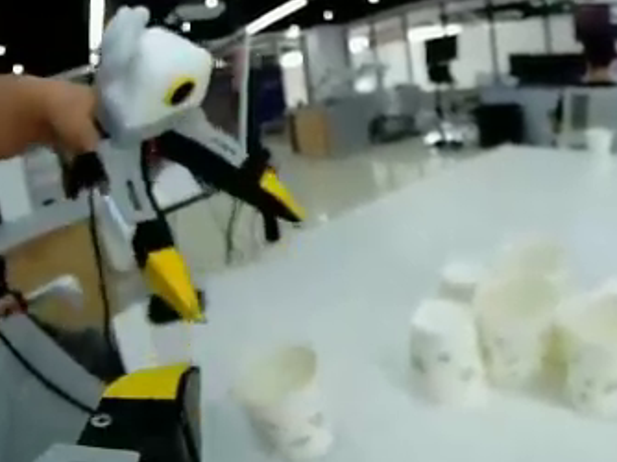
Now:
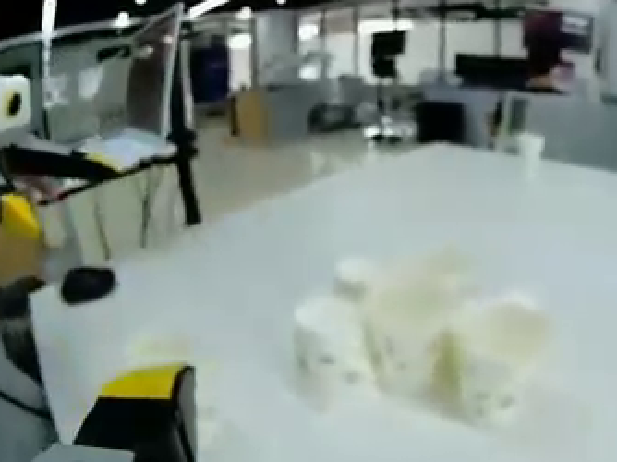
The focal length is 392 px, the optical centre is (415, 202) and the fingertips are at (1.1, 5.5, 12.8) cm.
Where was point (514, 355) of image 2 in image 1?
out of view
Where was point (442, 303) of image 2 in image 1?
[547, 298]
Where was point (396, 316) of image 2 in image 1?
[504, 313]
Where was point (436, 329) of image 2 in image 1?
[544, 323]
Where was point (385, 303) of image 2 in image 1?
[493, 302]
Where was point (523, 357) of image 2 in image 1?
out of view
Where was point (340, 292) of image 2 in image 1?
[447, 294]
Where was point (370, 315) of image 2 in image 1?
[481, 313]
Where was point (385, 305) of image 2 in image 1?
[493, 303]
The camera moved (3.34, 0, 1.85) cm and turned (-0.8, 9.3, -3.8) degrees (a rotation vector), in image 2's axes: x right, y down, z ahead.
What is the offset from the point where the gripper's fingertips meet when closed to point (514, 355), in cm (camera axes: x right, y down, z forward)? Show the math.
Match in image 1: out of view, so can't triangulate
Estimated depth ≈ 25.1 cm
Right of the camera ≈ 6.8 cm
Down from the camera ≈ 10.7 cm
Offset = (right, down, depth) − fingertips = (6.8, 10.7, 25.1) − (1.1, 5.5, 12.8) = (5.7, 5.2, 12.3) cm
Between the fingers? no
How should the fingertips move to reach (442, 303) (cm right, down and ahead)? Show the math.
Match in image 1: (547, 298)
Lens distortion: too large to triangulate
Estimated depth ≈ 30.5 cm
Right of the camera ≈ 2.1 cm
Down from the camera ≈ 8.1 cm
Offset = (right, down, depth) − fingertips = (2.1, 8.1, 30.5) − (1.1, 5.5, 12.8) = (1.0, 2.6, 17.7) cm
Between the fingers? no
